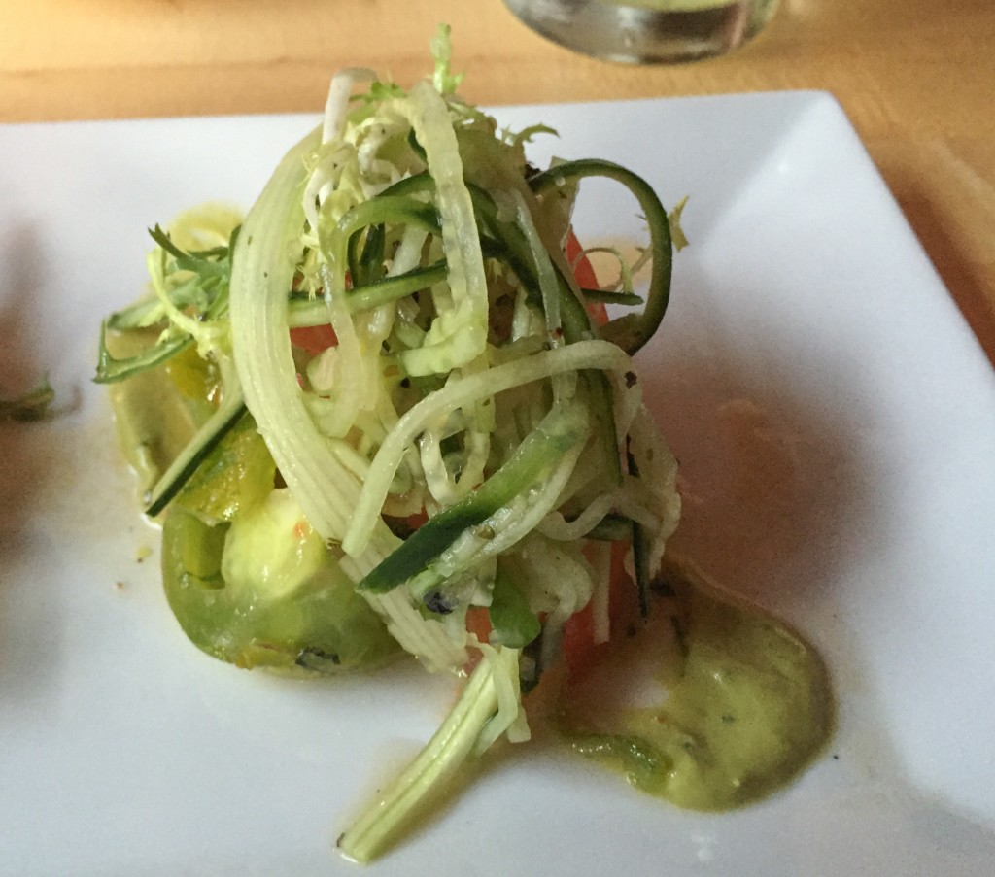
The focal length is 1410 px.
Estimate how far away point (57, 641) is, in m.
0.198
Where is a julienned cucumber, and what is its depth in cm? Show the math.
Position in the image: (484, 498)
Endpoints: (360, 590), (585, 413)
Apparent span = sqrt((585 - 360)**2 + (590 - 413)**2) = 286 px
True span ~ 3.5 cm
Depth = focal length * true span / apparent span = 1410 * 3.5 / 286 = 17.3 cm
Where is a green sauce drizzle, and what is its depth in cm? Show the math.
Position in the image: (703, 701)
Endpoints: (564, 705), (832, 697)
Apparent span = sqrt((832 - 564)**2 + (705 - 697)**2) = 268 px
True span ~ 3.7 cm
Depth = focal length * true span / apparent span = 1410 * 3.7 / 268 = 19.5 cm
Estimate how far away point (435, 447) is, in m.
0.172
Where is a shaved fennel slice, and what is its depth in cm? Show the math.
Position in the image: (290, 409)
Endpoints: (246, 218), (428, 667)
Apparent span = sqrt((428 - 246)**2 + (667 - 218)**2) = 484 px
True span ~ 6.2 cm
Depth = focal length * true span / apparent span = 1410 * 6.2 / 484 = 18.1 cm
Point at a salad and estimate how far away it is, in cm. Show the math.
Position in the image: (401, 416)
Endpoints: (371, 76), (395, 839)
Apparent span = sqrt((395 - 371)**2 + (839 - 76)**2) = 763 px
True span ~ 9.8 cm
Depth = focal length * true span / apparent span = 1410 * 9.8 / 763 = 18.1 cm
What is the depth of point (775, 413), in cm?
22.5
